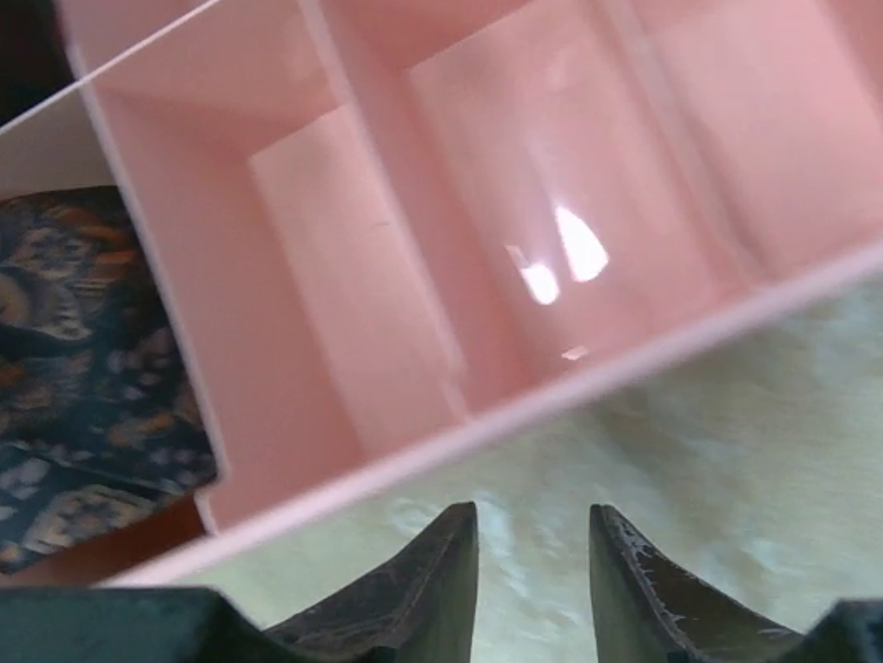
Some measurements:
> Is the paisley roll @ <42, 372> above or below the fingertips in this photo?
above
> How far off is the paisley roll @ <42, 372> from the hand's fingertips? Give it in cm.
10.1 centimetres
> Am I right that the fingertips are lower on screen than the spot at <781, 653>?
no
